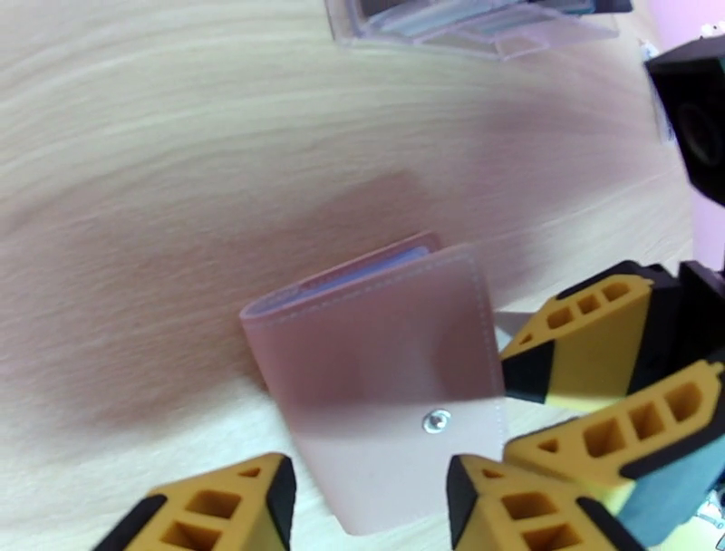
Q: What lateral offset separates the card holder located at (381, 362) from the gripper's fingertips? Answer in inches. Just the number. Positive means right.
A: +0.1
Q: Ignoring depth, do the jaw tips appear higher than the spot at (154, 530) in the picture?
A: yes
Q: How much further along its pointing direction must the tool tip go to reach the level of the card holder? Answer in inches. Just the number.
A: 1.1
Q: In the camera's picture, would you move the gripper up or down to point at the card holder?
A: up
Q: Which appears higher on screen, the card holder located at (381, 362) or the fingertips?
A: the card holder located at (381, 362)
